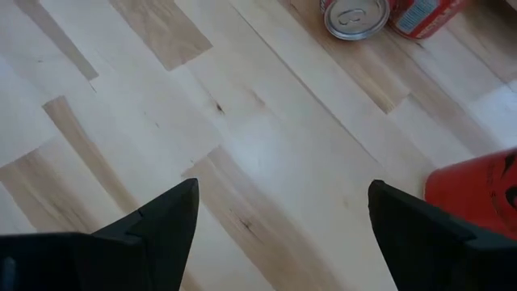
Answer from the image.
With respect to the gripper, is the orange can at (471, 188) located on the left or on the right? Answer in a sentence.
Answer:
To center on the orange can at (471, 188), the arm must translate right.
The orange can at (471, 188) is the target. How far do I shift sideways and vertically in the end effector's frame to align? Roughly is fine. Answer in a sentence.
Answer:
Aligning the claw with the orange can at (471, 188) in the gripper's own frame takes 14cm to the right and 4cm down.
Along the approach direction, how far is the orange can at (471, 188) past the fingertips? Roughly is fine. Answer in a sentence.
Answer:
Along the tool axis, the orange can at (471, 188) sits beyond the tool tip by 7cm.
